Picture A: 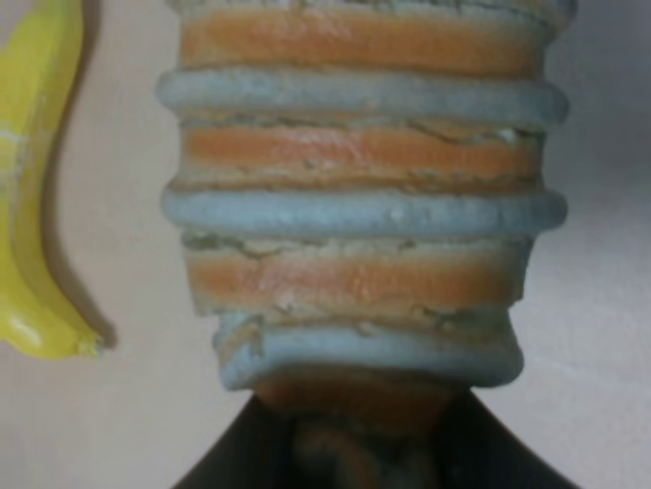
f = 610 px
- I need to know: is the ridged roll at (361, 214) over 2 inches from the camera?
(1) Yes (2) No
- (1) Yes
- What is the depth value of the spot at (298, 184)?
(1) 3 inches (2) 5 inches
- (1) 3 inches
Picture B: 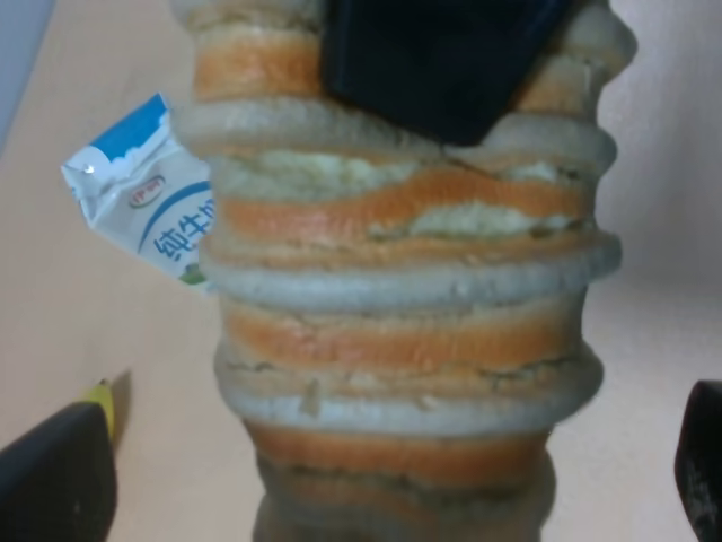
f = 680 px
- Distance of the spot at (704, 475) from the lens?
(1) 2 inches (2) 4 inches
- (2) 4 inches
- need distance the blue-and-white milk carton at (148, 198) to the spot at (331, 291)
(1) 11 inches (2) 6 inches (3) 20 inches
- (1) 11 inches
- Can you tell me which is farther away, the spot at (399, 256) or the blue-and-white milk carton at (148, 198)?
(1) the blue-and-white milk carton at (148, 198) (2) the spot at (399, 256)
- (1) the blue-and-white milk carton at (148, 198)
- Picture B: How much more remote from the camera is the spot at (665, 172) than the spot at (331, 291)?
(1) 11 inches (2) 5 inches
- (1) 11 inches
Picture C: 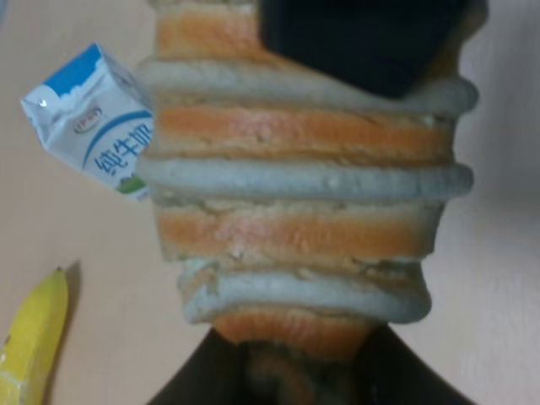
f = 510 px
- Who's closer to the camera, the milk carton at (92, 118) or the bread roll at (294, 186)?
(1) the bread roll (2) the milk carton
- (1) the bread roll
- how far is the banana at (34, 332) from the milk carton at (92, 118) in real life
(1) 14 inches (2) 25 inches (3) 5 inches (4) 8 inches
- (4) 8 inches
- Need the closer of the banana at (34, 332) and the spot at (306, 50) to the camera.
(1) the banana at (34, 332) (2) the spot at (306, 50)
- (2) the spot at (306, 50)
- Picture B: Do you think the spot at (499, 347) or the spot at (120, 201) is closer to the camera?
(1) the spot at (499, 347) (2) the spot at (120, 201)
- (1) the spot at (499, 347)
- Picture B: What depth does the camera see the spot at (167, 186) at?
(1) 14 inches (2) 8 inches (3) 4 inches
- (1) 14 inches
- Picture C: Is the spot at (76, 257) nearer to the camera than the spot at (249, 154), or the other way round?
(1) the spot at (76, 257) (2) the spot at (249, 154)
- (2) the spot at (249, 154)
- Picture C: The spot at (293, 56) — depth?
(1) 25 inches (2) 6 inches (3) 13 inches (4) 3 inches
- (4) 3 inches
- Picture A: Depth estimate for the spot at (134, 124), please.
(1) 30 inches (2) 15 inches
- (2) 15 inches
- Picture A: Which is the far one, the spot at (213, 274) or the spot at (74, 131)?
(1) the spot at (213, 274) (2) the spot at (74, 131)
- (2) the spot at (74, 131)
